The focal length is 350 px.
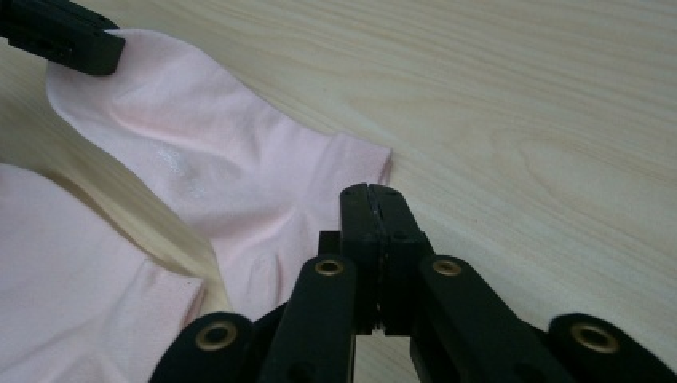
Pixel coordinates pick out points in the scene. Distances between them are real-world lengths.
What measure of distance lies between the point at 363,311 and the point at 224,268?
0.096 m

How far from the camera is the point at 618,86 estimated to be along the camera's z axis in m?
0.171

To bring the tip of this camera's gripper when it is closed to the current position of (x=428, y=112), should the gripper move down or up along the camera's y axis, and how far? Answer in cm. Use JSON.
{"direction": "up", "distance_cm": 4.7}

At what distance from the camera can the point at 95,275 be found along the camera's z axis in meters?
0.162

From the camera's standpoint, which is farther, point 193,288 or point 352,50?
point 352,50

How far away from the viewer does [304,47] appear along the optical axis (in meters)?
0.215

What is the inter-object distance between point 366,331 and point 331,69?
162 mm

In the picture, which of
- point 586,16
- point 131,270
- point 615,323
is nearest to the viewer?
point 615,323

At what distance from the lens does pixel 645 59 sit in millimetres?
175

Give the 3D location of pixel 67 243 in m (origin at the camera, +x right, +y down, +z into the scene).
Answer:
(-0.135, 0.026, 0.172)

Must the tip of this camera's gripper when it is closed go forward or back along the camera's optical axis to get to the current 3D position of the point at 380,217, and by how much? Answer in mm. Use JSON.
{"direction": "back", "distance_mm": 25}

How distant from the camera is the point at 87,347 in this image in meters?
0.145

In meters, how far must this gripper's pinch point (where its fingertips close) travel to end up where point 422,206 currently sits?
0.054

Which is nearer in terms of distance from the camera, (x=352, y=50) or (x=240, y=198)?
(x=240, y=198)

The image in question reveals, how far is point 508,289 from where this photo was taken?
13.7 cm

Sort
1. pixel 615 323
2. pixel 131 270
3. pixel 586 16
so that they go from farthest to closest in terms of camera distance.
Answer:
1. pixel 586 16
2. pixel 131 270
3. pixel 615 323

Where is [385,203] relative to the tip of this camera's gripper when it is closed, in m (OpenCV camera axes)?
(0.004, -0.003, -0.020)

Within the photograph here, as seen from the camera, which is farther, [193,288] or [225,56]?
[225,56]

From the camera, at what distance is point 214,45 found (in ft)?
0.749

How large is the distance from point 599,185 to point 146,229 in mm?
213

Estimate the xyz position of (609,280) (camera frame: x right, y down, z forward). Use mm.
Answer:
(105, 35, 134)

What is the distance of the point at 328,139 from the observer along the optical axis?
180mm

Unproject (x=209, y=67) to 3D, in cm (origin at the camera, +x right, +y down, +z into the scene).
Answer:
(-6.7, -6.5, 18.2)

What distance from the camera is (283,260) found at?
5.77 inches

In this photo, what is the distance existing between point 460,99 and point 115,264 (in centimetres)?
18.8

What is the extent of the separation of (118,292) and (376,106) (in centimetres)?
15.3

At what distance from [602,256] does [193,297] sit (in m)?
0.167
